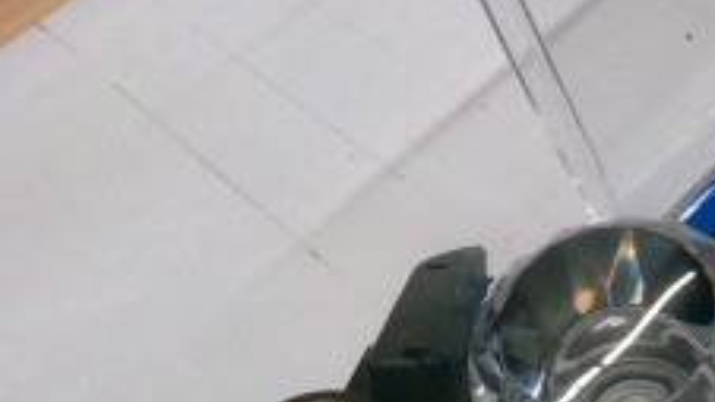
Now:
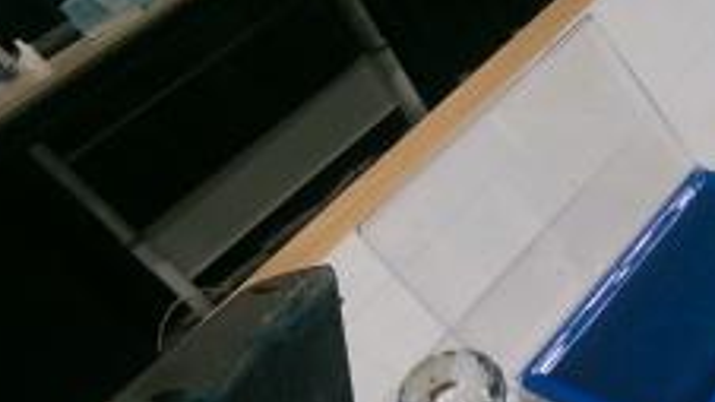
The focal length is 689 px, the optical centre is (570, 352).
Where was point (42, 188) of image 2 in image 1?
out of view
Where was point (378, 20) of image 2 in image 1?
out of view
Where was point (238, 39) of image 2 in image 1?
out of view
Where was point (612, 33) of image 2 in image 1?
out of view
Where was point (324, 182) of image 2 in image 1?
out of view
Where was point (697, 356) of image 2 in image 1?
out of view
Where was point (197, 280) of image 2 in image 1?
out of view
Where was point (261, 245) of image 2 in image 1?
out of view
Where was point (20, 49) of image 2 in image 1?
out of view
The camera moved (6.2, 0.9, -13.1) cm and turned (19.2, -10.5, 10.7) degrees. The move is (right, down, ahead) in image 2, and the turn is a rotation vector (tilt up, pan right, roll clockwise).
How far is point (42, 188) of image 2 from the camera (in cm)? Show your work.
In image 1: out of view, so can't triangulate
Depth by eye ≈ 134.4 cm
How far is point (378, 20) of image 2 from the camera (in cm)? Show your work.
In image 1: out of view, so can't triangulate
Depth by eye ≈ 174.9 cm
